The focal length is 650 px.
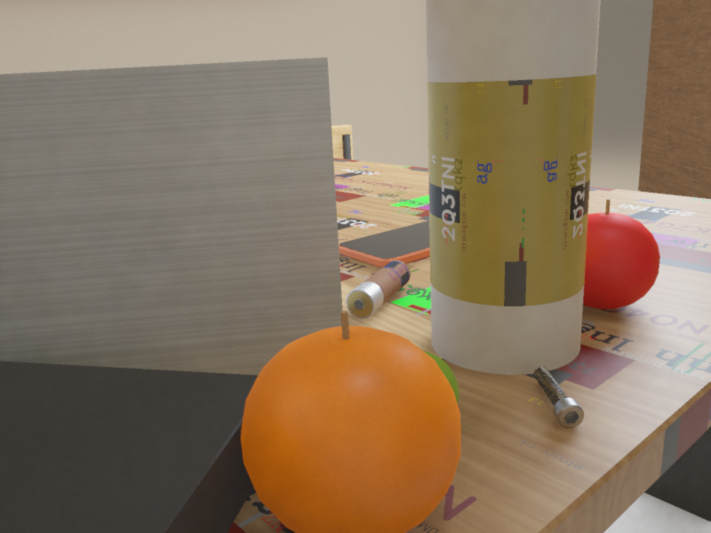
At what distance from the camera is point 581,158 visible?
13.15 inches

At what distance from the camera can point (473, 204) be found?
337 millimetres

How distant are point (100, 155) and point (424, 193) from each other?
0.568 m

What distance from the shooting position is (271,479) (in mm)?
214

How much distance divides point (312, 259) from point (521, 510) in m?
0.162

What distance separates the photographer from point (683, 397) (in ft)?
1.070

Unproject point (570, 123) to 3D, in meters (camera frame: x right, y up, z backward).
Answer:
(0.106, 0.070, -0.322)

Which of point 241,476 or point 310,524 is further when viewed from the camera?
point 241,476

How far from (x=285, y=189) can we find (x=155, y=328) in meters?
0.103

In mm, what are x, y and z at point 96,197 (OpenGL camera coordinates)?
(-129, 34, -327)

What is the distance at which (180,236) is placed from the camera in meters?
0.337

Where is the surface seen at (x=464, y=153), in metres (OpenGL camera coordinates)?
(0.055, 0.057, -0.332)

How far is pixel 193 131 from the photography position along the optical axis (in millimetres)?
322

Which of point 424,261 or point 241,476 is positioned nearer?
point 241,476

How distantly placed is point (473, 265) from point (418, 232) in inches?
11.12

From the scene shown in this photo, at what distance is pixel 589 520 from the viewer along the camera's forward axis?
0.265m

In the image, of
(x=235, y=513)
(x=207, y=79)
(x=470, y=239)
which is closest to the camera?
(x=235, y=513)

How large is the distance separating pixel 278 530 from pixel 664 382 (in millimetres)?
216

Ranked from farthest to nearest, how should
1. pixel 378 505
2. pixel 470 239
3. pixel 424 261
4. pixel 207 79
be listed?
1. pixel 424 261
2. pixel 470 239
3. pixel 207 79
4. pixel 378 505

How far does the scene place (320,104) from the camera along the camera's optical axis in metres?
0.325

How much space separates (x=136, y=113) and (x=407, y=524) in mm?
225

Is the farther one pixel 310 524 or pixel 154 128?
pixel 154 128

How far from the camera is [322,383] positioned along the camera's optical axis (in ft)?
0.698
